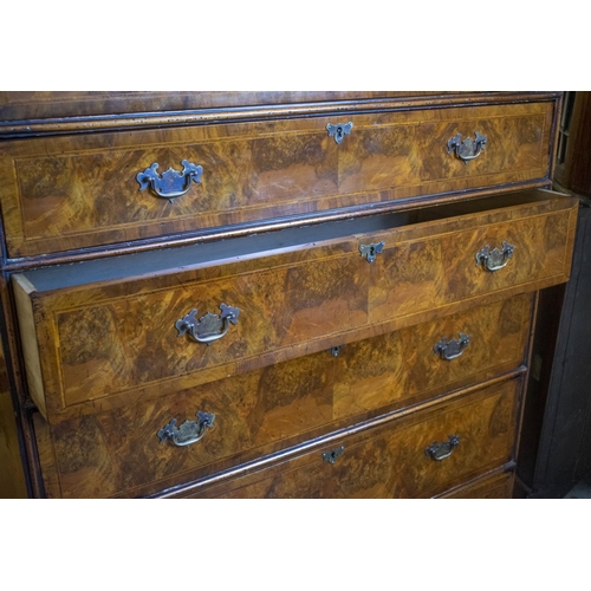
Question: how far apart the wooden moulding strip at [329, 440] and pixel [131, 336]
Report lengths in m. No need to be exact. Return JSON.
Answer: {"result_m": 0.5}

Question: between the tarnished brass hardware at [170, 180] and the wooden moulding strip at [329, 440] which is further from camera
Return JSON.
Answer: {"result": "wooden moulding strip"}

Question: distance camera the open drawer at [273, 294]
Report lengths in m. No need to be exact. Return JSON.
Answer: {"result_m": 1.9}

